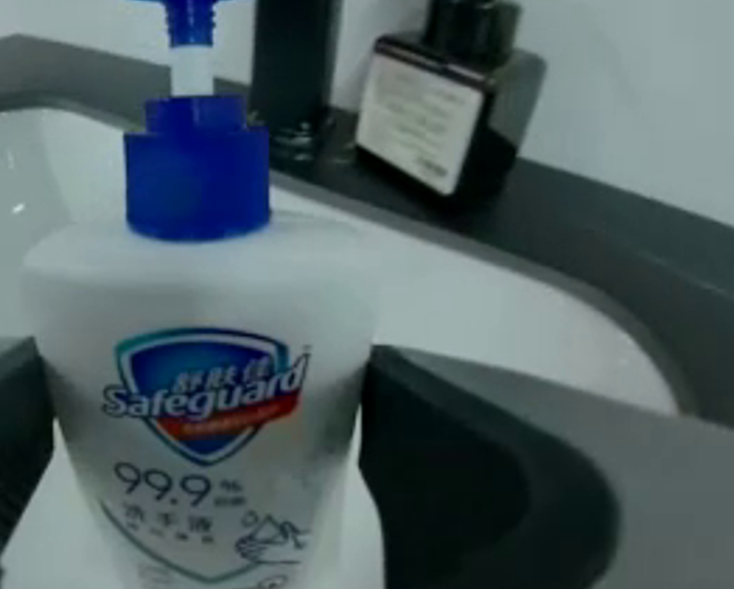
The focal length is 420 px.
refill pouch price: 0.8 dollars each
If I'm looking through this camera, how far away is point (158, 231)? Report lengths in inches.
Roughly 2.5 inches from the viewpoint.
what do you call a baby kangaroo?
a joey
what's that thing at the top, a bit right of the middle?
it's a dark, square-shaped bottle with a pale label on the front.
If I'm looking through this camera, how far away is the white bottle at (205, 396)? Report lengths in inches.
About 2.7 inches from the camera.
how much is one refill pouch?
0.8 dollars
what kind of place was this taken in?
at a sink with a dark countertop
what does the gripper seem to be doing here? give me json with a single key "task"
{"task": "gripping or moving a pump bottle of hand wash"}
